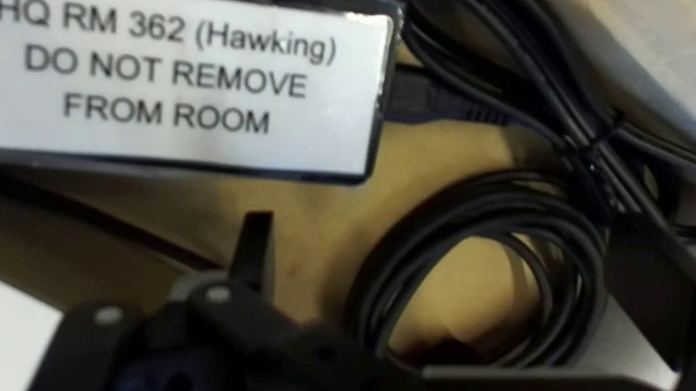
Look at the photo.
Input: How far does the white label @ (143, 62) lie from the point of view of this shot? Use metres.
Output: 0.132 metres
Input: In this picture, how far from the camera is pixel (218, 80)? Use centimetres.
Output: 13.8 centimetres
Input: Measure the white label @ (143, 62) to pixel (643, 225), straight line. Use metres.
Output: 0.122 metres
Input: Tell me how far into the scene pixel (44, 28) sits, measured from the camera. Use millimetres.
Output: 124 millimetres
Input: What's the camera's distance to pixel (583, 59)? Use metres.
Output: 0.183 metres
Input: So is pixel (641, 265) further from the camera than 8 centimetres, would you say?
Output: Yes
